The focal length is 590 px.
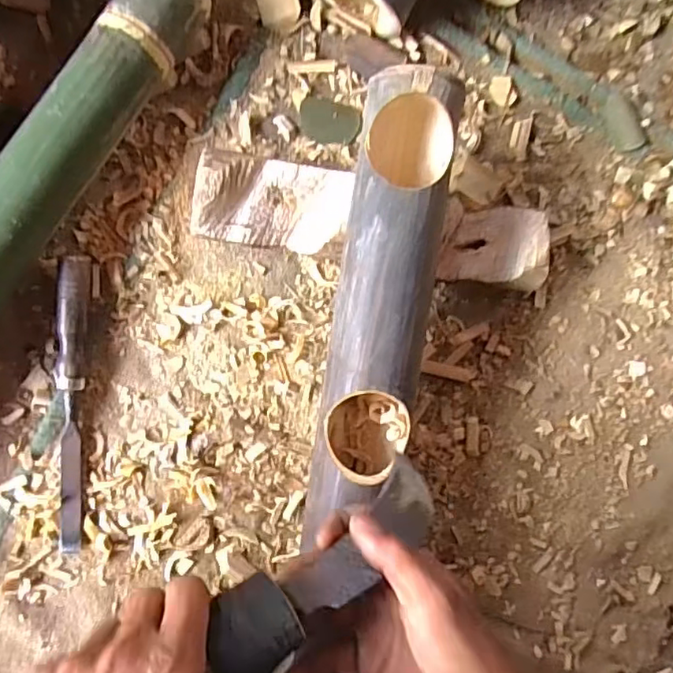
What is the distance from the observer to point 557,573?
0.555 m

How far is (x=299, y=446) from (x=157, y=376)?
5.42 inches

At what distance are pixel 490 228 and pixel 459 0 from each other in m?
0.216

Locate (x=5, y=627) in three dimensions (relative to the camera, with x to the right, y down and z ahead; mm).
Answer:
(-269, 237, 479)

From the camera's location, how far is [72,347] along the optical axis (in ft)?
1.565

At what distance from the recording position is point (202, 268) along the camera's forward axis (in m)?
0.512

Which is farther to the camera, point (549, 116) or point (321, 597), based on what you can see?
point (549, 116)

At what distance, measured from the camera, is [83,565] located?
0.492 metres

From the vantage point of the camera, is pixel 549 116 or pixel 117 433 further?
pixel 549 116

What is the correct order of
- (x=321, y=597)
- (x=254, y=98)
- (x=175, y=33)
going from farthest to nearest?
1. (x=254, y=98)
2. (x=175, y=33)
3. (x=321, y=597)

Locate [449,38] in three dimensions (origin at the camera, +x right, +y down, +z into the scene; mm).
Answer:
(103, -272, 537)

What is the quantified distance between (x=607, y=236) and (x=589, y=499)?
0.251 metres

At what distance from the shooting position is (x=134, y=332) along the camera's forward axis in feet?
1.646

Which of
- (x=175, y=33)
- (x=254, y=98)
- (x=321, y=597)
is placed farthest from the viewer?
(x=254, y=98)

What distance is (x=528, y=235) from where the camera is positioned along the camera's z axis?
50.8 cm

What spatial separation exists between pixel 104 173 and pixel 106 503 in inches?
10.95

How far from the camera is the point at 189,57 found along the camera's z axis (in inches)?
19.87

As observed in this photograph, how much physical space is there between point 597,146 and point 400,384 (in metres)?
0.322

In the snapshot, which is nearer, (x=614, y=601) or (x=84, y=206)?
(x=84, y=206)

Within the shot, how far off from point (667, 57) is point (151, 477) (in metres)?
0.629

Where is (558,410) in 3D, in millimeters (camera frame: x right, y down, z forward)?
(209, 69, 554)

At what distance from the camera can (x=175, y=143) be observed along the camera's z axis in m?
0.505

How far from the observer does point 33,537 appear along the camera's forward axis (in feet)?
1.593
